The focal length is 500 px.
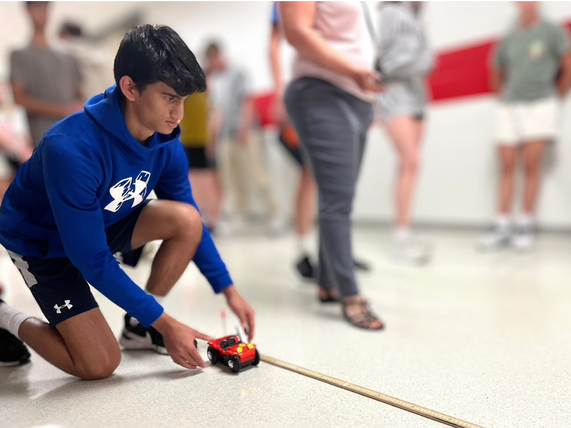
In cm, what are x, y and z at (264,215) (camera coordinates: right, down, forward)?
(-22, 1, 507)

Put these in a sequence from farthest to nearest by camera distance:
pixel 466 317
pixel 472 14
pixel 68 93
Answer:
pixel 472 14 > pixel 68 93 > pixel 466 317

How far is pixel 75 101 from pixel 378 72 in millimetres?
1844

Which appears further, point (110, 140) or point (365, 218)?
point (365, 218)

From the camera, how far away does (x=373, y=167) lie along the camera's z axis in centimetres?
405

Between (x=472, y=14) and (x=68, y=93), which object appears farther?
(x=472, y=14)

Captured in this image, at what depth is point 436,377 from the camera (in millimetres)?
1230

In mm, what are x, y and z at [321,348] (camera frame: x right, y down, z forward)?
(107, 398, 1465)

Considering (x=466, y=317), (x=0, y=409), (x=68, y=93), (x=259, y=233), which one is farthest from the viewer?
(x=259, y=233)

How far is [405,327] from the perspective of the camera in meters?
1.64

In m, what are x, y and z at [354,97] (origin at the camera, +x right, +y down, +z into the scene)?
(0.24, -0.40, 1.71)

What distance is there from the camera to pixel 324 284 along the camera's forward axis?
193 cm

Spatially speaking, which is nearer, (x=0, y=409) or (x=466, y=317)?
(x=0, y=409)

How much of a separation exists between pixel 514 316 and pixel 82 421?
1393 mm

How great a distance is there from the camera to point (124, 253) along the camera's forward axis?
143 cm

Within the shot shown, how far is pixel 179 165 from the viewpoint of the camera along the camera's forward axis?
52.5 inches

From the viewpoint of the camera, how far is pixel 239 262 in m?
2.87

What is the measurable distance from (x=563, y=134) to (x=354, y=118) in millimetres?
1886

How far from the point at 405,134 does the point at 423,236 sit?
1.16 meters

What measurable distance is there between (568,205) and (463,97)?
3.26 feet

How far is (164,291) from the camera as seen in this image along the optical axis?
1397mm

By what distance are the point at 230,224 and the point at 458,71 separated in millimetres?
2332

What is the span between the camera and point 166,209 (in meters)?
1.34
